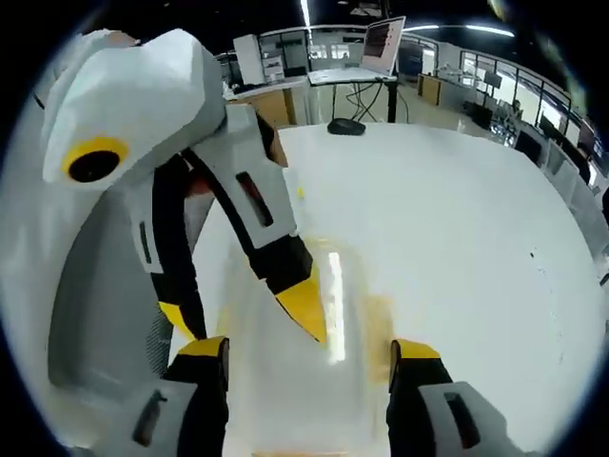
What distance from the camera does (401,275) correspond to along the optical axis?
0.22 m

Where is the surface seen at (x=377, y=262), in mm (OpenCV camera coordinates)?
(87, 23, 233)

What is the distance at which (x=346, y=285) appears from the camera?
0.728 feet

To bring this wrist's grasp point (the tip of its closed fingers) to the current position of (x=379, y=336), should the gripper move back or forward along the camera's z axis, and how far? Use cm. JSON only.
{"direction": "forward", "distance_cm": 5.3}

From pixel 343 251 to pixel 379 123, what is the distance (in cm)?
47.8

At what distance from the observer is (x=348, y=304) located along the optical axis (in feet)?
0.68

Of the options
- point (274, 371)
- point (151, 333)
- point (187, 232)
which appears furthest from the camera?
point (187, 232)

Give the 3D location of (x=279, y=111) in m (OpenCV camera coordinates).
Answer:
(-0.259, -1.303, 1.662)

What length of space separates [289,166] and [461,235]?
1.113ft

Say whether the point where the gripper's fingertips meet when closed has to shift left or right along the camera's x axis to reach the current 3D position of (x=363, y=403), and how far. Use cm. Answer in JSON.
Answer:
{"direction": "right", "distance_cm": 4.5}

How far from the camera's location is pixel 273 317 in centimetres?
21.0

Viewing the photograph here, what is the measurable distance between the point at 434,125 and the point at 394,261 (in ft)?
11.09

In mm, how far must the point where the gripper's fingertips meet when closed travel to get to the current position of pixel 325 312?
81

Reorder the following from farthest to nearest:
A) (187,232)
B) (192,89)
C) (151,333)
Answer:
1. (187,232)
2. (151,333)
3. (192,89)

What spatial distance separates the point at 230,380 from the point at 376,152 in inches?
18.51

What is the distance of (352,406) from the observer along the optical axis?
0.14m

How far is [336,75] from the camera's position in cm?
47.1

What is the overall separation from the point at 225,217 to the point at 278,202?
26.7 centimetres

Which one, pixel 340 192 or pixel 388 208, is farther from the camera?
pixel 340 192

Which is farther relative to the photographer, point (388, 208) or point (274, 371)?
point (388, 208)

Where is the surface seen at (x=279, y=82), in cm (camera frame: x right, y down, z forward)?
(-24.2, -149.1, 139.9)

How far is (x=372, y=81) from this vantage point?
0.42 metres

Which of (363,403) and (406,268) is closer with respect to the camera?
(363,403)

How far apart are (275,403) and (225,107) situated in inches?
9.23

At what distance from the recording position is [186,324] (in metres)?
0.11

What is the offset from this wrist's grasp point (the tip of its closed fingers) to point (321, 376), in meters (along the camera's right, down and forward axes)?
(0.004, 0.075, 0.038)

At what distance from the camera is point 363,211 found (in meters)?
0.28
